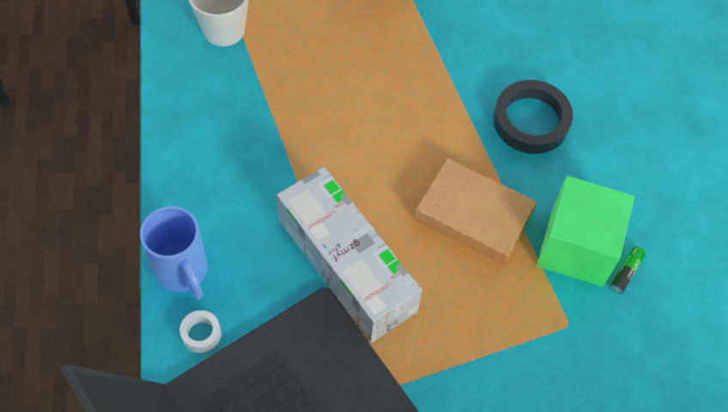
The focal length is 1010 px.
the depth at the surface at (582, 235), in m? 1.22
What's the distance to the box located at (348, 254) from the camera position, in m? 1.21
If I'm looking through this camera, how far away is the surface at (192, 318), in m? 1.22
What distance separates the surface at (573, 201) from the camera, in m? 1.24
